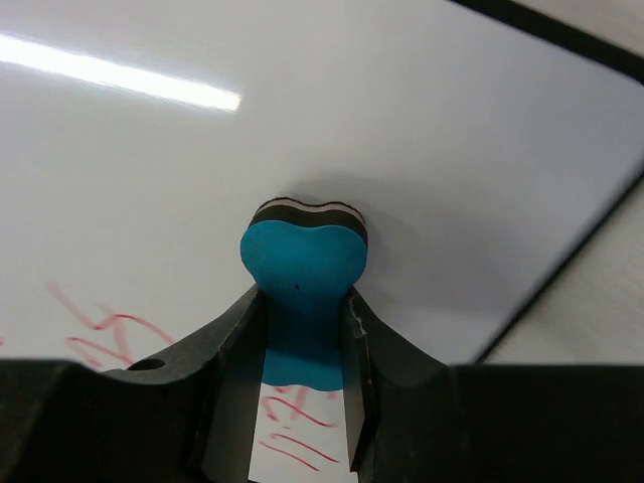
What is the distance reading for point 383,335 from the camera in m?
0.094

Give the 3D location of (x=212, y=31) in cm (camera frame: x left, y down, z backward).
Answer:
(3.2, -6.4, -11.5)

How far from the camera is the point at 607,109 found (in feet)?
0.405

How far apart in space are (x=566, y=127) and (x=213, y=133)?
0.116 m

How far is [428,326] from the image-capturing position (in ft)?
0.583

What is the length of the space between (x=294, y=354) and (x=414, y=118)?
0.299 feet

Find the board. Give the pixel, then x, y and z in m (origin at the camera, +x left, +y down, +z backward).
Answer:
(302, 111), at (0.006, -0.044, -0.126)

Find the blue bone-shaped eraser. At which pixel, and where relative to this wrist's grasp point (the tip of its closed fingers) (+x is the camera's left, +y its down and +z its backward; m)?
(303, 292), offset (0.000, -0.002, 0.022)

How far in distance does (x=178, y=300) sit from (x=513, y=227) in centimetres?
14.4

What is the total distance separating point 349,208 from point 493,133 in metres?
0.053

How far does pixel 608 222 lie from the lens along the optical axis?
0.136 meters

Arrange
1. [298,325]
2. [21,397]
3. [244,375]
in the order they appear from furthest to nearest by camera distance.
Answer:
[298,325] → [244,375] → [21,397]

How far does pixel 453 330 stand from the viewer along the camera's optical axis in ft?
0.589

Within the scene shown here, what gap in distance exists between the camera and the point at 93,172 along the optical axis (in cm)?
14.6

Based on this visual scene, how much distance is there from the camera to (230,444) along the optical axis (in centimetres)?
7.8

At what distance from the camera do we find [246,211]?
0.148 m

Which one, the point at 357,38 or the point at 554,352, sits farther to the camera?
the point at 554,352

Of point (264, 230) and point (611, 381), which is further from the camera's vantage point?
point (264, 230)

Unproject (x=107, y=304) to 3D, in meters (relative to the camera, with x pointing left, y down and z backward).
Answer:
(0.101, 0.027, -0.183)
